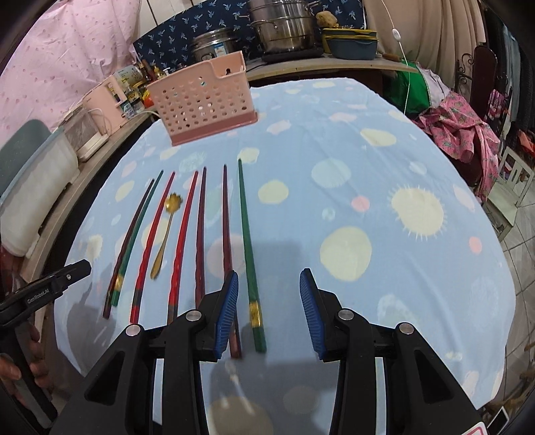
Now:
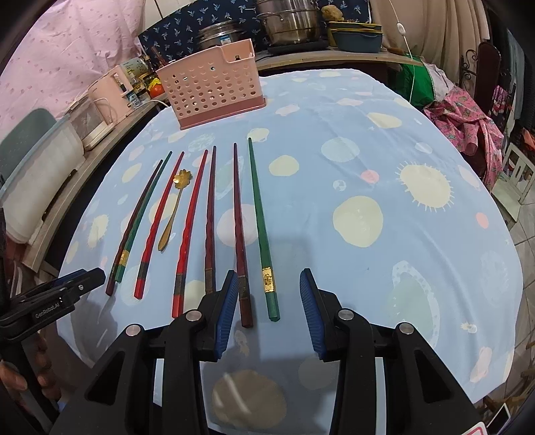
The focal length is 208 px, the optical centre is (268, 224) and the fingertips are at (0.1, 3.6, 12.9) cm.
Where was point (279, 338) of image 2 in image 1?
[266, 368]
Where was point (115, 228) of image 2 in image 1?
[110, 250]
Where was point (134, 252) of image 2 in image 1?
[128, 277]
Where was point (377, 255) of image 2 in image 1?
[364, 289]
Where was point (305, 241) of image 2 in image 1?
[292, 274]
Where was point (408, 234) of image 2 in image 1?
[397, 266]
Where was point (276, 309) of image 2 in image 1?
[263, 343]
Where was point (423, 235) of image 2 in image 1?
[412, 265]
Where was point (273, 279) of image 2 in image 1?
[260, 313]
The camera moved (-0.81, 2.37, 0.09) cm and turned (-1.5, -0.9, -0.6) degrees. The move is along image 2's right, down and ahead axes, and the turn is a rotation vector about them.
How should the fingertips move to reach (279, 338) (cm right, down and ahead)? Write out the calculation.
Same point in image 1: (266, 368)
Lens distortion: too large to triangulate
Depth ≈ 12.4 cm
Right of the camera ≈ 0.7 cm
Down from the camera ≈ 7.6 cm
Offset = (right, down, depth) - fingertips = (0.7, 7.6, 12.4) - (0.1, 3.6, 12.9) = (0.6, 4.0, -0.5) cm
Between the fingers? no
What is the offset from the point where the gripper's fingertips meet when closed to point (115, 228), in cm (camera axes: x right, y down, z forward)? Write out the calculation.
Same point in image 1: (110, 250)
Lens distortion: too large to triangulate
Depth ≈ 24.2 cm
Right of the camera ≈ -22.3 cm
Down from the camera ≈ 0.5 cm
Offset = (right, down, depth) - fingertips = (-22.3, 0.5, 24.2) - (0.1, 3.6, 12.9) = (-22.4, -3.1, 11.3) cm
Between the fingers? no
